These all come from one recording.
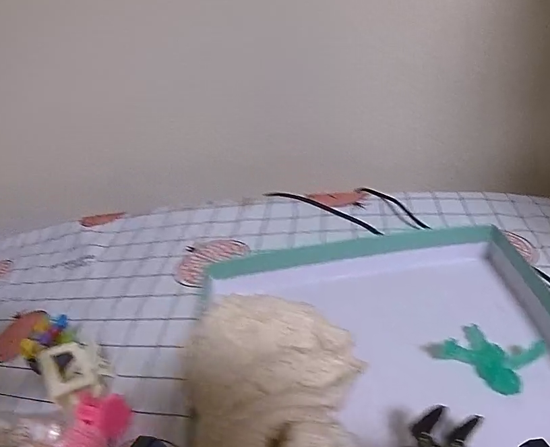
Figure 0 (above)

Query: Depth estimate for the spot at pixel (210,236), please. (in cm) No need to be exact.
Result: Roughly 41 cm.
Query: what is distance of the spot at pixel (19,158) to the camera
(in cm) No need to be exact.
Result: Roughly 52 cm.
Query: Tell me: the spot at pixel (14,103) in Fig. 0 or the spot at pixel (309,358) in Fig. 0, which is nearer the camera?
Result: The spot at pixel (309,358) in Fig. 0.
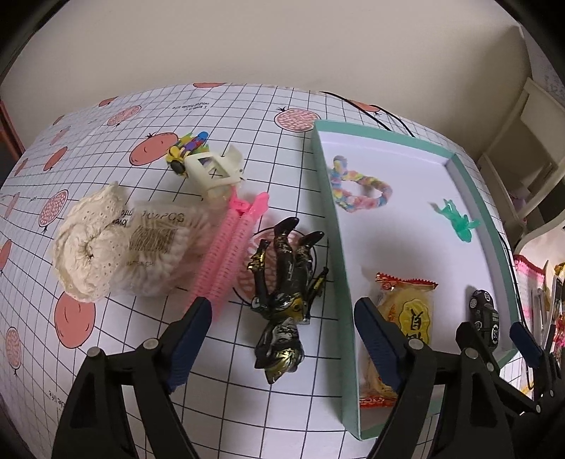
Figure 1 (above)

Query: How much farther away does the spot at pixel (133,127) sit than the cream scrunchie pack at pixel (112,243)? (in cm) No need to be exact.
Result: Roughly 11 cm.
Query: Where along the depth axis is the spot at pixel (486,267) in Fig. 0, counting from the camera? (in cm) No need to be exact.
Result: Roughly 30 cm.
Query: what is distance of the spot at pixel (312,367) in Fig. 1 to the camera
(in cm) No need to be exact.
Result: Roughly 13 cm.
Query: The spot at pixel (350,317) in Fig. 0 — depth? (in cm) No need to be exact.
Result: Roughly 27 cm.
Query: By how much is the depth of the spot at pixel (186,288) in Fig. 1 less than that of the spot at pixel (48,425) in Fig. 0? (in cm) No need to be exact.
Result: 6 cm.
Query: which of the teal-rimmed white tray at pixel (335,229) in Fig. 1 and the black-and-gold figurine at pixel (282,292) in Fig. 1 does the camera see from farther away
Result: The teal-rimmed white tray.
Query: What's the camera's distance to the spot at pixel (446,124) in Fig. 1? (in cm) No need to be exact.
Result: Roughly 32 cm.
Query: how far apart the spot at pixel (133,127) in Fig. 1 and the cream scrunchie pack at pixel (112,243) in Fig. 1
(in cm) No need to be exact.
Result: Roughly 23 cm.
